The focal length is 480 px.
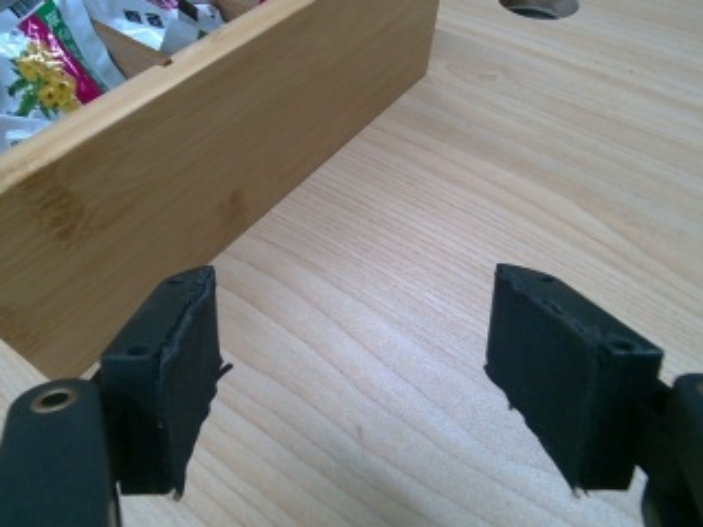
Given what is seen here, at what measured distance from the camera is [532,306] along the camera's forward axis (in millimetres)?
84

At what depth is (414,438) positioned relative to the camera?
5.75 inches

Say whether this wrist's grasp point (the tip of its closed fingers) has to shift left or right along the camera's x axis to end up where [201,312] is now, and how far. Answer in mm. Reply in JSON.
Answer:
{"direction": "left", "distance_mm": 26}

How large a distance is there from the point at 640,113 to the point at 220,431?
0.244 m

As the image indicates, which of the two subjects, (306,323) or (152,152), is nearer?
(152,152)

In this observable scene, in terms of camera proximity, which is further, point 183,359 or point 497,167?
point 497,167

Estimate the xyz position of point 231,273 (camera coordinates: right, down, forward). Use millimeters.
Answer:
(-46, 4, 179)

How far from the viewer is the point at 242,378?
154 mm

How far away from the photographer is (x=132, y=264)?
14.7cm

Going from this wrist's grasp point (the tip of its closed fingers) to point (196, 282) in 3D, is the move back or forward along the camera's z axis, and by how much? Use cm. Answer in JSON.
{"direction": "back", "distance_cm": 2.5}

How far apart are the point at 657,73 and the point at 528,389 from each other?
0.838 feet

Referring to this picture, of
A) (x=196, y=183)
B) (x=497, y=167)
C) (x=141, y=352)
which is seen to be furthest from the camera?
(x=497, y=167)

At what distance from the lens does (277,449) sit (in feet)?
0.465

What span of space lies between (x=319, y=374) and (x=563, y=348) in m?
0.094

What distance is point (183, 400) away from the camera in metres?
0.072

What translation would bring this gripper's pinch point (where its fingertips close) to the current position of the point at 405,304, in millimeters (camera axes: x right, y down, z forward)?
(19, 8, 61)

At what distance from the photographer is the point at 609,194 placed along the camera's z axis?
21.1cm

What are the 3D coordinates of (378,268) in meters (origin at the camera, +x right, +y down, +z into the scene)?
(0.010, 0.002, 0.183)

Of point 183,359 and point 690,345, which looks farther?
point 690,345

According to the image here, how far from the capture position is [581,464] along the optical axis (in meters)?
0.075

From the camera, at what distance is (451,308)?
17.3 cm

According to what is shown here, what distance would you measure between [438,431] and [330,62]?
5.40 inches

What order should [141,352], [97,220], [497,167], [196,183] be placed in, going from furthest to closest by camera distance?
[497,167] → [196,183] → [97,220] → [141,352]

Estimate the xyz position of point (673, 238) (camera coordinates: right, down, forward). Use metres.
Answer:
(0.126, -0.010, 0.197)

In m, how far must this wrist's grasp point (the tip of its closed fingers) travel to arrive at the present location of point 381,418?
0.056

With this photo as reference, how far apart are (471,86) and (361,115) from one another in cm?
7.1

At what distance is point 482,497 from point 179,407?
102 millimetres
